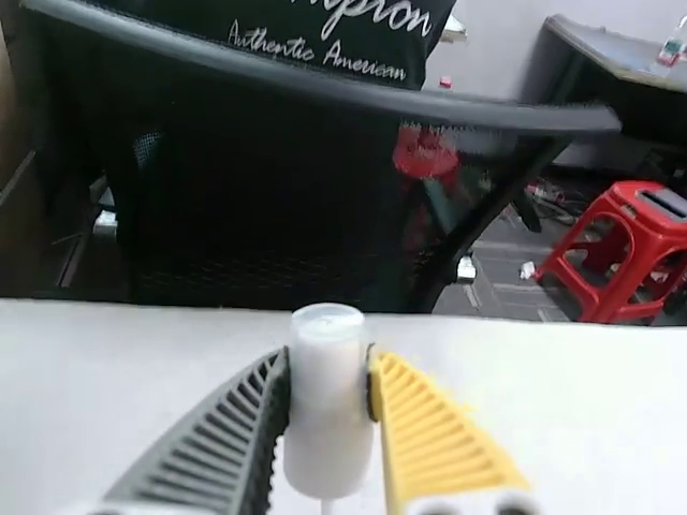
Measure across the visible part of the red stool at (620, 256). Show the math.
Actual span: about 40.1 cm
Opposite edges: (582, 215), (663, 303)
Span in pixels = sqrt((663 - 582)^2 + (303 - 215)^2) = 120 px
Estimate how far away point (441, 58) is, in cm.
207.2
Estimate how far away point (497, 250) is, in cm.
183.2
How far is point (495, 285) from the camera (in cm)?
166.6
